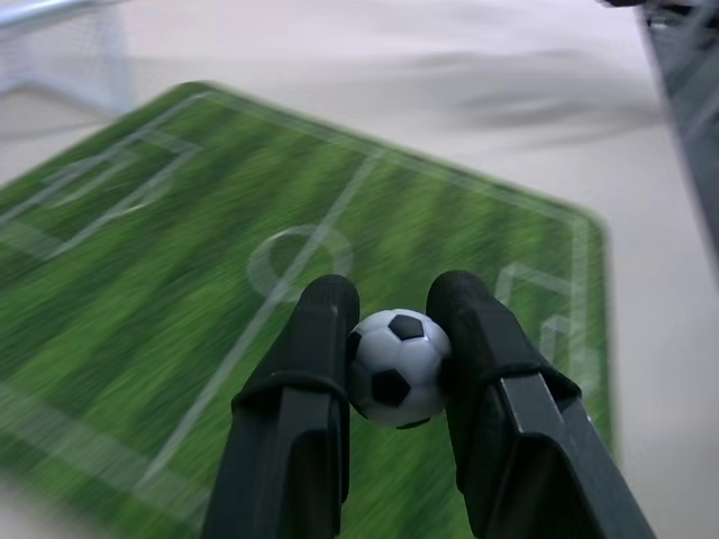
Is the soccer ball seen at (x=396, y=366) nearer the camera than the spot at pixel (x=515, y=246), or is it the reverse? Answer: The soccer ball seen at (x=396, y=366) is closer.
Who's closer to the camera, the spot at pixel (x=534, y=185) or the spot at pixel (x=2, y=384)? Answer: The spot at pixel (x=2, y=384) is in front.
For the log: distance between the spot at pixel (x=201, y=476) and the soccer ball seen at (x=396, y=366)? I need it in meters. Answer: Around 0.071 m.
Find the depth of the spot at pixel (x=201, y=476). I need it in meters. Answer: Maybe 0.114 m.
What distance is the spot at pixel (x=473, y=312) from the camera at? I need it in meters. Answer: The spot at pixel (x=473, y=312) sits about 0.077 m away.
Which of these is closer to the viewer: the spot at pixel (x=351, y=122) or the spot at pixel (x=98, y=439)? Answer: I'd say the spot at pixel (x=98, y=439).
How far apart, point to point, are the spot at pixel (x=351, y=122) and the spot at pixel (x=98, y=439)? I need it in meters. Answer: Approximately 0.200 m.
